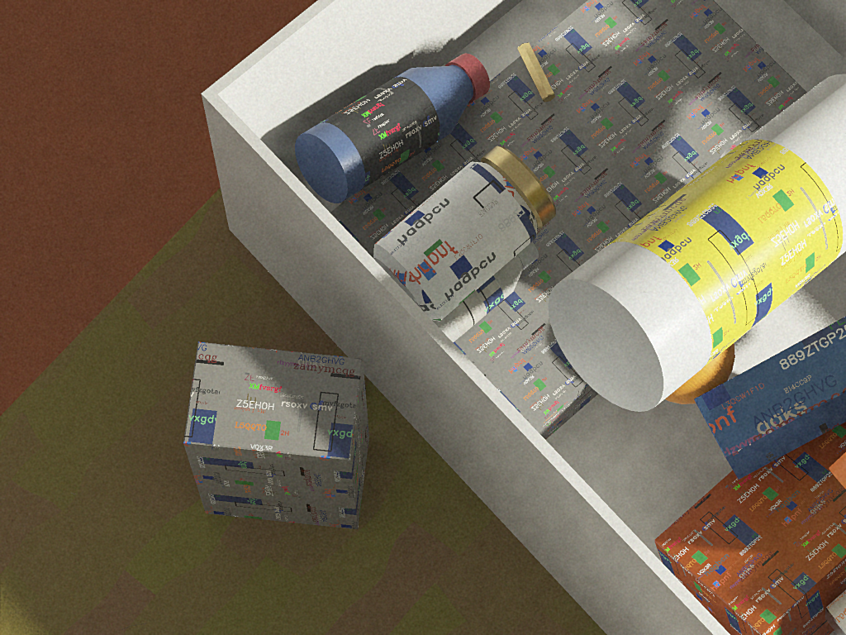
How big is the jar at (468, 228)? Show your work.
Real size ≈ 10.6 cm
Opposite edges: (401, 287), (533, 174)
Size in the image = √((533 − 401)² + (287 − 174)²) = 174 px
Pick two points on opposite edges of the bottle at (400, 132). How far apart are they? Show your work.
Real size ≈ 4.9 cm
Opposite edges: (374, 90), (415, 156)
Size in the image = √((415 − 374)² + (156 − 90)²) = 78 px
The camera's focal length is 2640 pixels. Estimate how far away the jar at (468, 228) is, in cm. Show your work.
Depth = focal length × real size ÷ size in the image = 2640 × 10.6 ÷ 174 = 160.8 cm
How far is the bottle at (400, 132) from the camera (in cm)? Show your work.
Depth = focal length × real size ÷ size in the image = 2640 × 4.9 ÷ 78 = 165.8 cm
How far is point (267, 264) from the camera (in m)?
1.740
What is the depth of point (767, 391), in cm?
161.2
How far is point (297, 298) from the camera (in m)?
1.736
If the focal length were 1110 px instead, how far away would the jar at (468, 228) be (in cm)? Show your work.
Depth = focal length × real size ÷ size in the image = 1110 × 10.6 ÷ 174 = 67.6 cm
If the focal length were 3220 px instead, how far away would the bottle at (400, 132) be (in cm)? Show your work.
Depth = focal length × real size ÷ size in the image = 3220 × 4.9 ÷ 78 = 202.3 cm
